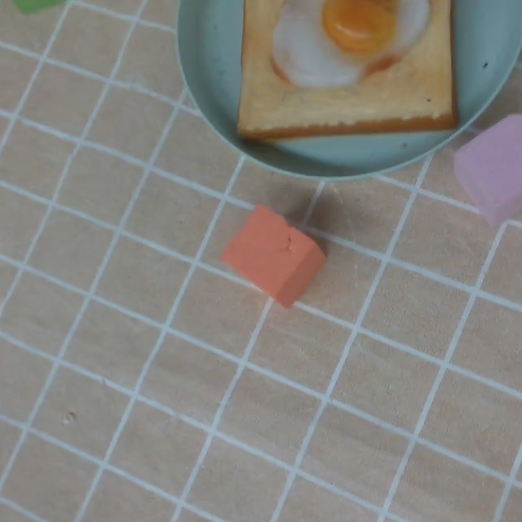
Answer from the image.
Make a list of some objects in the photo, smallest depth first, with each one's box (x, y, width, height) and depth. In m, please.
orange block: [221, 205, 104, 102], 0.360 m
toast slice: [237, 0, 222, 141], 0.375 m
fried egg: [272, 0, 159, 87], 0.391 m

